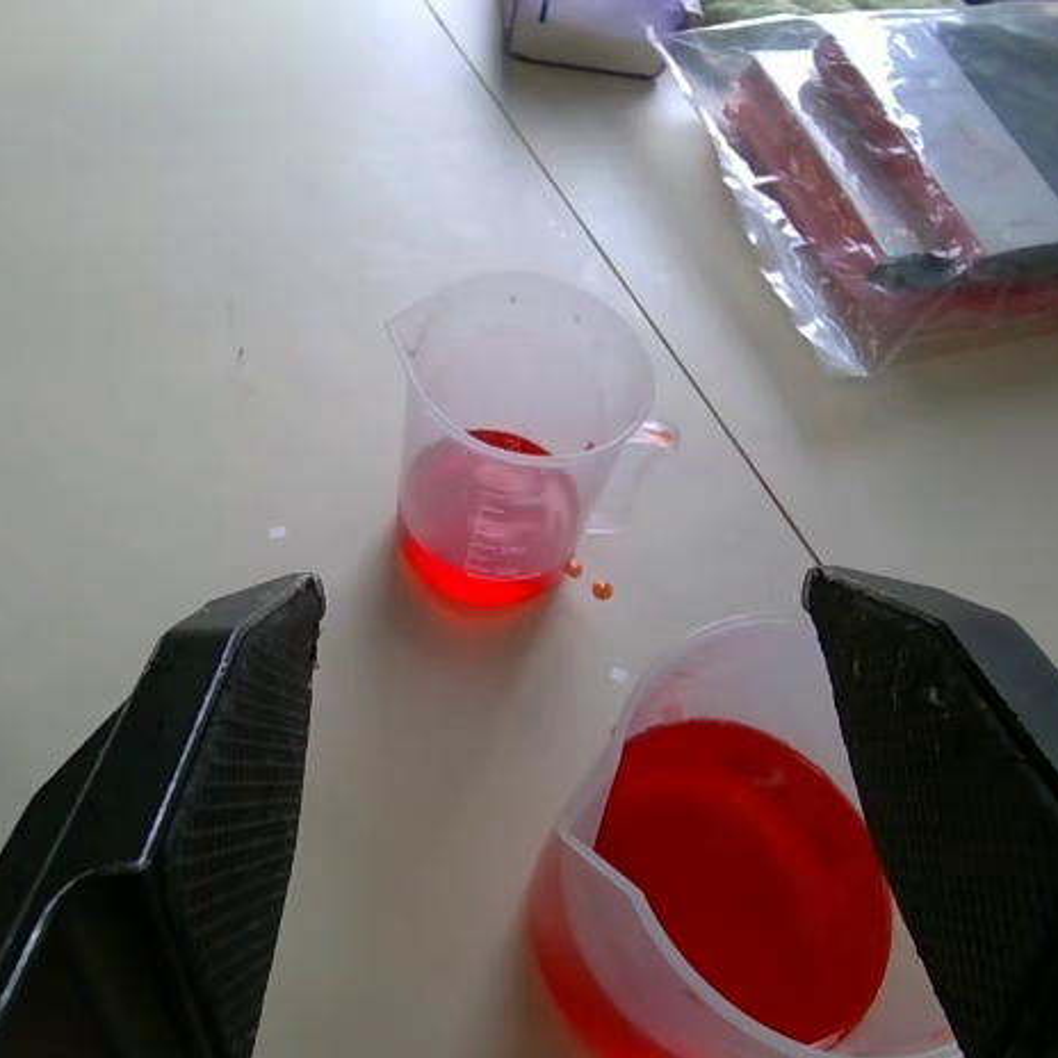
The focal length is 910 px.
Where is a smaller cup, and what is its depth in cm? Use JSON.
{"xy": [532, 386], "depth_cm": 30.0}
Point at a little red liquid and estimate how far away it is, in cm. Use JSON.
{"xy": [486, 525], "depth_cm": 27.3}
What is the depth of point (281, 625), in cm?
8.7
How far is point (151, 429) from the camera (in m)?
0.33
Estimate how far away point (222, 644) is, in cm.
7.4
